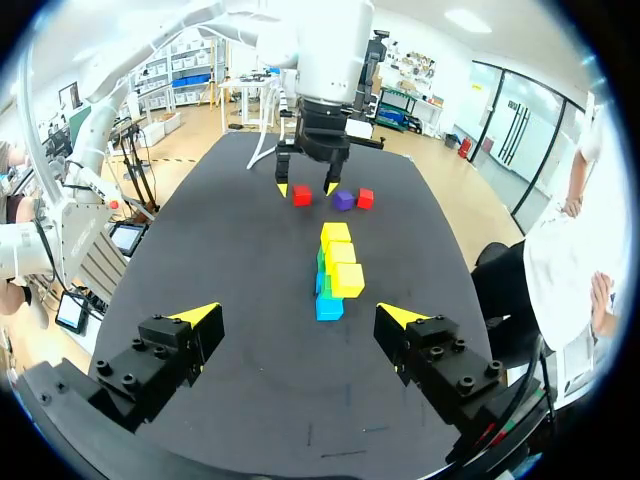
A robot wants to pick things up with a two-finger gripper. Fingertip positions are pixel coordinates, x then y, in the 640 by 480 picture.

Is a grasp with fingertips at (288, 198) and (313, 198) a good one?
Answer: Yes

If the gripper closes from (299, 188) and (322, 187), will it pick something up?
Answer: No

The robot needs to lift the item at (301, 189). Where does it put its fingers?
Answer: [[288, 198], [313, 197]]

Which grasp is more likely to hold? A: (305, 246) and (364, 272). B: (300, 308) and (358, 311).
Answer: A

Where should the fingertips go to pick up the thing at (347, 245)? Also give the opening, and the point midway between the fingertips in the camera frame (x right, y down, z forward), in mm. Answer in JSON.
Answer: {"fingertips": [[308, 262], [361, 260]], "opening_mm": 73, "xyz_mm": [38, 37, 273]}

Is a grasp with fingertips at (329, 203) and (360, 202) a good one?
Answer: No

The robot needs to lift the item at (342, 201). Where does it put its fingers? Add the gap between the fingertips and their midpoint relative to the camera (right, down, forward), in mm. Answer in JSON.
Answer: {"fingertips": [[328, 197], [352, 212]], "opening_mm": 60, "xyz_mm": [70, -59, 433]}

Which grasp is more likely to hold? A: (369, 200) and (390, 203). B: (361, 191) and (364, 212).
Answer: B

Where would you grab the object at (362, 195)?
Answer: [[352, 199], [374, 203]]

